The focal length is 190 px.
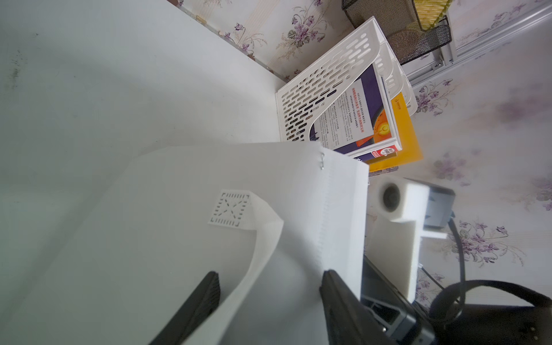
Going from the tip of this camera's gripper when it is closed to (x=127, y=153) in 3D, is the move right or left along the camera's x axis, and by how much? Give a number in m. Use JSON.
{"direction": "left", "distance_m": 0.209}

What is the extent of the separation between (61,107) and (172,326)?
0.318 m

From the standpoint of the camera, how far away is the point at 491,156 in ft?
1.872

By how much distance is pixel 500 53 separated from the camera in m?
0.574

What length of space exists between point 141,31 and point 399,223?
18.19 inches

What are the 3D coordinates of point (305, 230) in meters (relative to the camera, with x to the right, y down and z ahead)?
(0.016, 0.028, 0.096)

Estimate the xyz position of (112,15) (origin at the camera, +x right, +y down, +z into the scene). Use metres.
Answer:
(-0.259, -0.234, 0.312)

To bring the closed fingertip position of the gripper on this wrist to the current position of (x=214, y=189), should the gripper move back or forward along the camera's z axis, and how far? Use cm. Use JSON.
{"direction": "forward", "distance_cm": 4.1}

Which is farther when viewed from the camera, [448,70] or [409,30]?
[448,70]

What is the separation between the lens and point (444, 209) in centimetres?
13.9

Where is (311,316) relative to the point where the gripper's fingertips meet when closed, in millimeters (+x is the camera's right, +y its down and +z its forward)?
(18, 12, -7)

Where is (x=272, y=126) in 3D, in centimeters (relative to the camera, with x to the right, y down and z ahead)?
(-0.1, -10.8, 51.8)

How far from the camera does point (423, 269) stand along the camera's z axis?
0.640 meters

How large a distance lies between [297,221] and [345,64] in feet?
1.398

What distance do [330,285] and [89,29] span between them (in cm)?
43.1

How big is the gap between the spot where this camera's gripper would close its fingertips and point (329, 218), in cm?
4.1

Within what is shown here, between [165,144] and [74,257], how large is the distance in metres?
0.174

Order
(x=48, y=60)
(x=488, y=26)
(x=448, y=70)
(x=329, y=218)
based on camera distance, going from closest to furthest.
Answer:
(x=329, y=218)
(x=48, y=60)
(x=488, y=26)
(x=448, y=70)

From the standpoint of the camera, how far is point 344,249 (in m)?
0.099

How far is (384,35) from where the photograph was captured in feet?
1.491

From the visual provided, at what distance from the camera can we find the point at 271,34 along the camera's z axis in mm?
526

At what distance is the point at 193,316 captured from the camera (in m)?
0.067

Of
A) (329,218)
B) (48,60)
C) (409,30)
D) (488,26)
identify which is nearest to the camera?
(329,218)

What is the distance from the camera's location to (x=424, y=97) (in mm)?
696

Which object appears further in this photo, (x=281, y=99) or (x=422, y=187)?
(x=281, y=99)

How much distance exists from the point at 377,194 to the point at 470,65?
2.561 feet

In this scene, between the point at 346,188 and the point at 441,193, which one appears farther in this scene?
the point at 441,193
